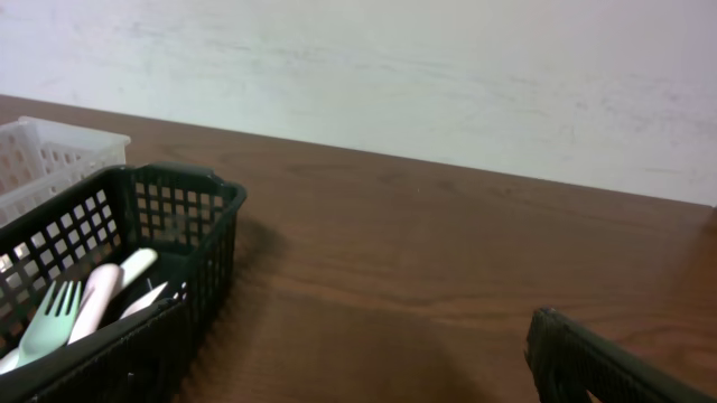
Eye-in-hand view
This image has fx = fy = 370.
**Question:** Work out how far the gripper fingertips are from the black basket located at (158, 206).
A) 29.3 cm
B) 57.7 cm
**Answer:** A

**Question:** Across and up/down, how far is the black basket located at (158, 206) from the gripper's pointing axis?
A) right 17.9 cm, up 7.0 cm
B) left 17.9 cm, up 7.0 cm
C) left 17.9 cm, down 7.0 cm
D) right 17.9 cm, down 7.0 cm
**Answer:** C

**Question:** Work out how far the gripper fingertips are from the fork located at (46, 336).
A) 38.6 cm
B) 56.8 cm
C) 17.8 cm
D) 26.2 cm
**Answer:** D

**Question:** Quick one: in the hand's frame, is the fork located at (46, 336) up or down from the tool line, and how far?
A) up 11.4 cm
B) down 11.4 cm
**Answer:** B

